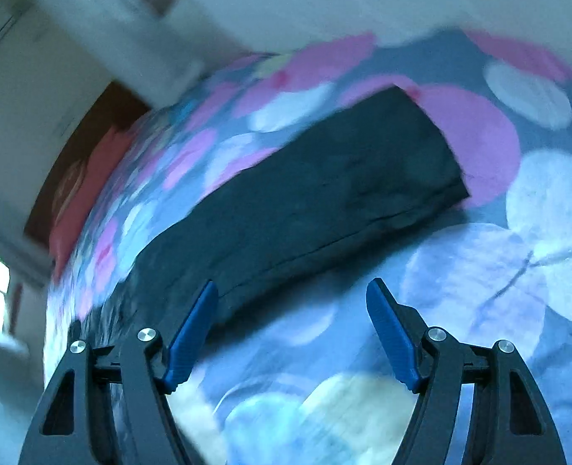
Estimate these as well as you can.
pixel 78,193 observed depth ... 1028 mm
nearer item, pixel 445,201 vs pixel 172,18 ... Pixel 445,201
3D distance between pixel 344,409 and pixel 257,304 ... 89 mm
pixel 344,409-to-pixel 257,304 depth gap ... 63 mm
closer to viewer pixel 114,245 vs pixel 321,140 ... Pixel 321,140
